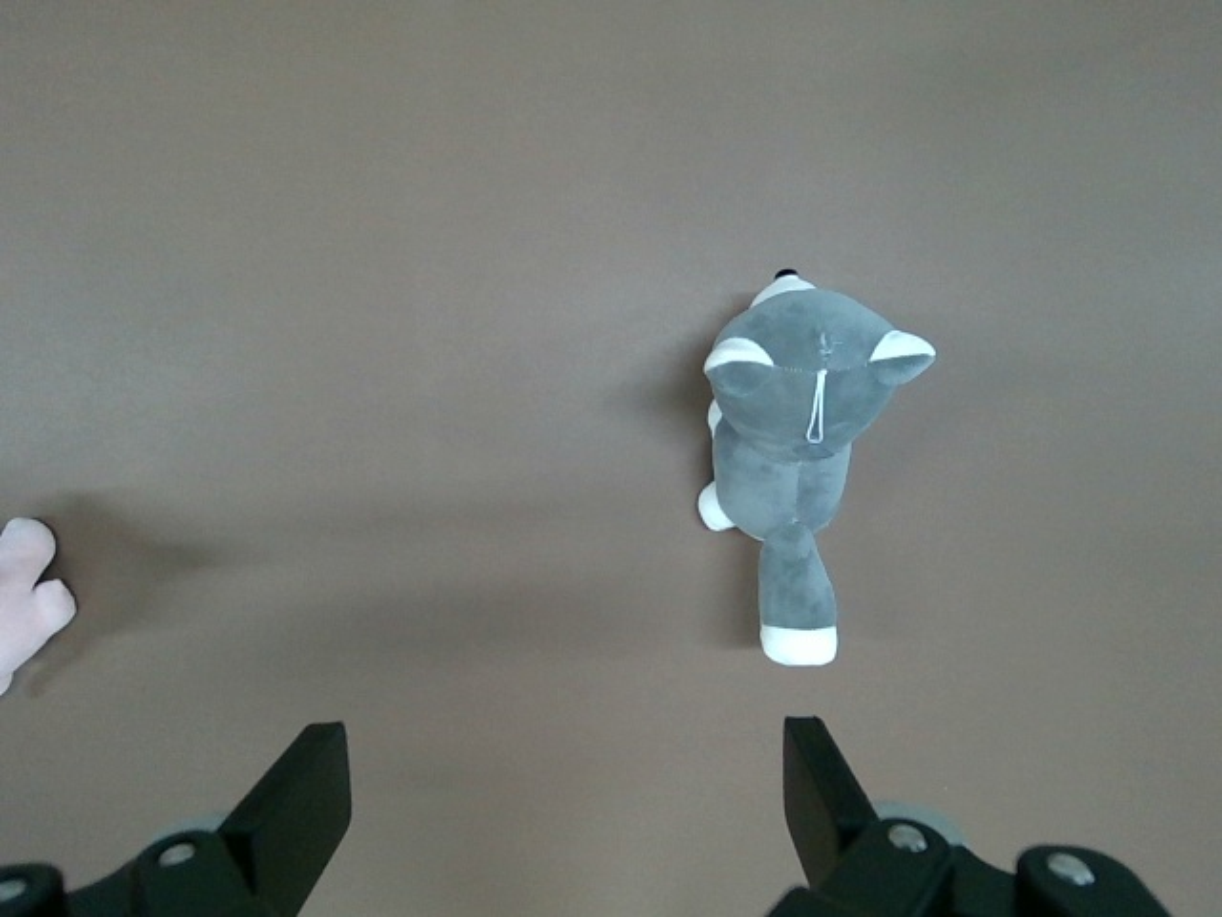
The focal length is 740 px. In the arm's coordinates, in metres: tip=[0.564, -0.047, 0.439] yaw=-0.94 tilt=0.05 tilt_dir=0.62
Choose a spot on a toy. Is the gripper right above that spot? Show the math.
Toy: at (804, 371)
Where the gripper would land: (597, 500)
Gap right in the picture ≈ 0.128 m
Gap up in the picture ≈ 0.094 m
Picture right, in the arm's axes = (cos(yaw), sin(yaw)) = (cos(-0.94), sin(-0.94)) = (0.590, -0.808)
Picture up, in the arm's axes = (-sin(yaw), cos(yaw)) = (0.808, 0.590)
Move = gap right * picture right + gap up * picture up = 0.128 * (0.590, -0.808) + 0.094 * (0.808, 0.590) = (0.151, -0.048) m
New position = tip + move = (0.564, -0.047) + (0.151, -0.048) = (0.715, -0.095) m
Distance to move = sqrt(0.151^2 + (-0.048)^2) = 0.158 m
Lined up (within 0.02 m)? 0.158 >= 0.02, so no
